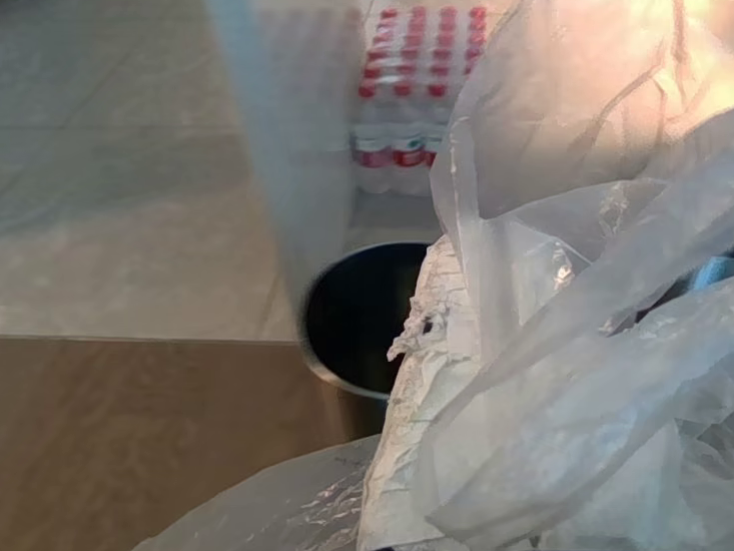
**I'd like the distance from the camera to the steel bin. Use feet. It may not be in the frame, in which case answer None.**
2.3 ft

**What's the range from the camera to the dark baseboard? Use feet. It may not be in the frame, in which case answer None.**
None

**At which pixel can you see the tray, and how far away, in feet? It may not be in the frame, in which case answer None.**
None

**Estimate depth: the point at (360,183). Use feet.**
4.0 ft

